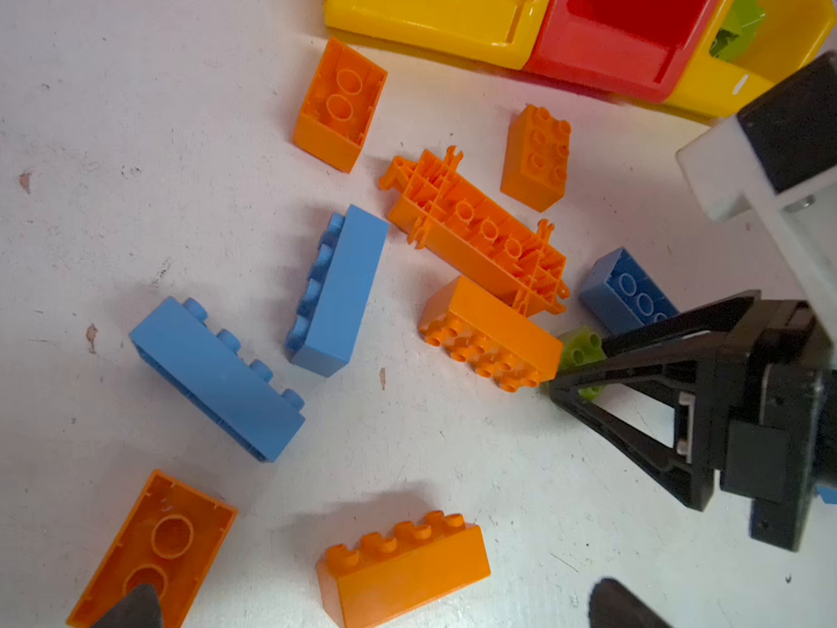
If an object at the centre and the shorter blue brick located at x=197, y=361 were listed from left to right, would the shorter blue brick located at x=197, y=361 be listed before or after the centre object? before
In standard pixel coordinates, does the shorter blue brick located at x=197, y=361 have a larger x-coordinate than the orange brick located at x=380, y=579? no
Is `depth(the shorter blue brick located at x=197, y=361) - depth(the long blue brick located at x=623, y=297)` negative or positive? negative
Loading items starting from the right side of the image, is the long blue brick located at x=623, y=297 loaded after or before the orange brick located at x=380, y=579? before
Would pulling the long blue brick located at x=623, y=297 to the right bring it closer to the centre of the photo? no
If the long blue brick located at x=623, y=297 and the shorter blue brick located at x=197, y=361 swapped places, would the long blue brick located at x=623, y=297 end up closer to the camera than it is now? yes
